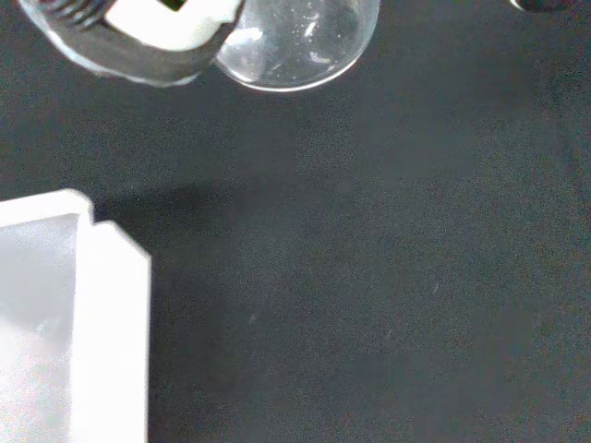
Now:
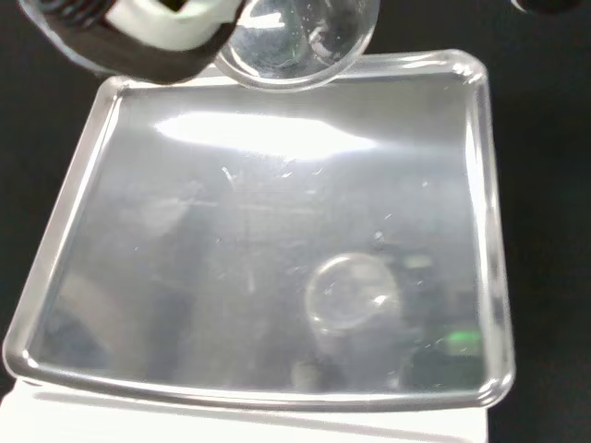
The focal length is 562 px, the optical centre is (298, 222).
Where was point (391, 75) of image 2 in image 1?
[25, 217]
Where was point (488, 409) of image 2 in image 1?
out of view
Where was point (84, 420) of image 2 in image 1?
out of view
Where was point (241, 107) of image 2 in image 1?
out of view
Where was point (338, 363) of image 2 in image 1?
out of view
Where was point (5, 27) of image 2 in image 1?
out of view
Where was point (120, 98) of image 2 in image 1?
out of view
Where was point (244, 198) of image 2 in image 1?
out of view
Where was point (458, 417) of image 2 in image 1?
out of view
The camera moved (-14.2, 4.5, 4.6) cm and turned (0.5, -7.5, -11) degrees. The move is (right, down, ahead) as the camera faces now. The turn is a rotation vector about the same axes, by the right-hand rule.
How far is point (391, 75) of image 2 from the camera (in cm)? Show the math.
In image 1: (25, 217)
Lens distortion: small
Without the rotation = (25, 217) rotated by (-0.5, 7.5, 11) degrees = (116, 180)
Parallax in x = 116 − 391 = -275 px
Pixels from centre = 116 − 298 = -182 px
Depth = (focal length × move right − pixels from centre × move ahead) ÷ parallax = (562 × (-14.2) − (-182) × 4.6) ÷ (-275) = (-7980.4 − (-837.2)) ÷ (-275) = -7143.2 ÷ (-275) = 26.0 cm
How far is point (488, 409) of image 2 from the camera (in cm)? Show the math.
In image 1: out of view, so can't triangulate
Estimated depth ≈ 19.0 cm
